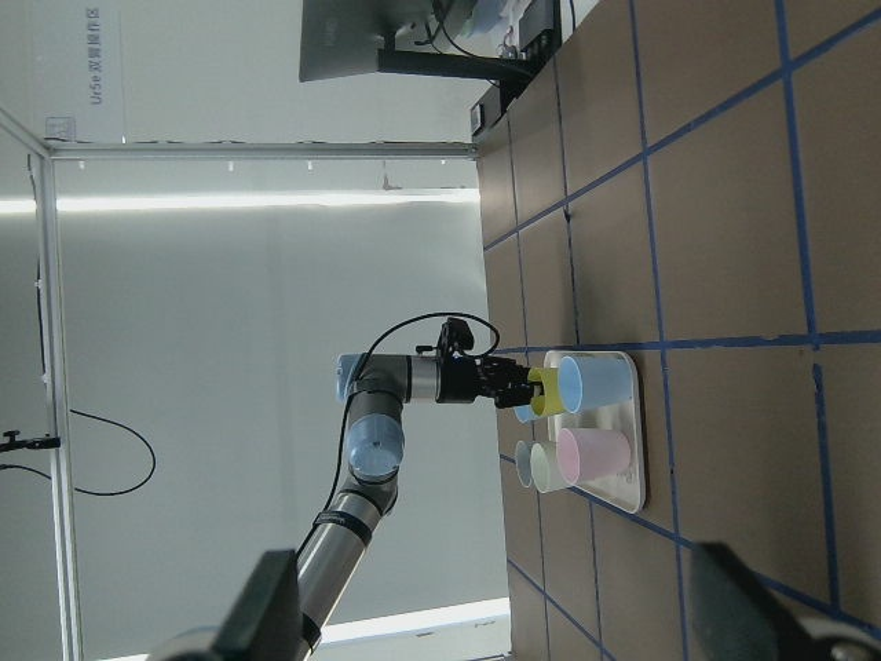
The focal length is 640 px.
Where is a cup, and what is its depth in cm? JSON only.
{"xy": [588, 453], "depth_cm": 85.6}
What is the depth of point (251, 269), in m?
2.61
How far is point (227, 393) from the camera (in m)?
2.56
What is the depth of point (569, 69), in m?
0.99
